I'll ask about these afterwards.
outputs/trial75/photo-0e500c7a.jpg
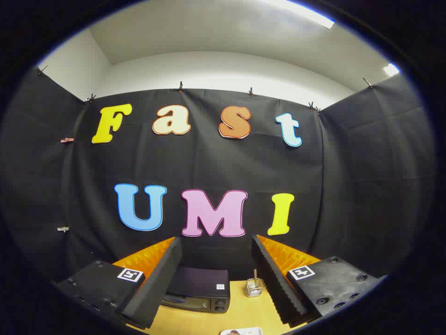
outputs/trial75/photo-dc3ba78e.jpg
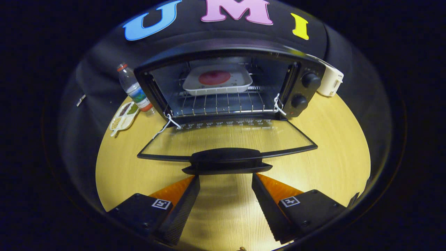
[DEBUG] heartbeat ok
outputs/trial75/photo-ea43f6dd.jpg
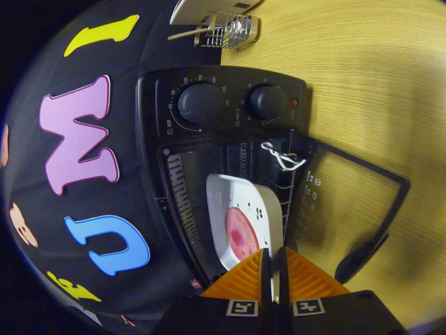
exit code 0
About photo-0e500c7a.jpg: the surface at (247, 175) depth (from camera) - 78.5 cm
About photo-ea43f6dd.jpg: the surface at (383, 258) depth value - 13.5 cm
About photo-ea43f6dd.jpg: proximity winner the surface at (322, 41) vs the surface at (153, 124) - The surface at (153, 124)
